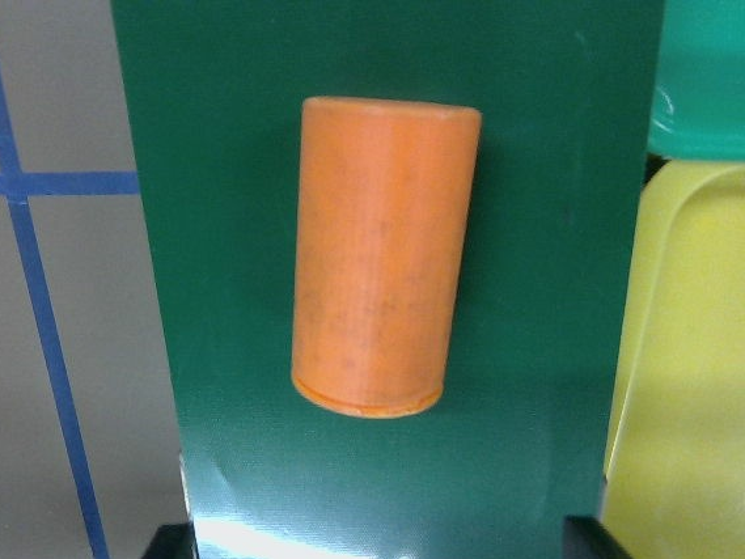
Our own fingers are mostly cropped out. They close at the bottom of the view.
**Question:** What move in the plane at right angles to the fingers makes the tool tip face the plain orange cylinder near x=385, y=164 head-on? Report lengths in meters. Answer in JSON. Use signs: + is right and up.
**Answer:** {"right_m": 0.002, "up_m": 0.095}

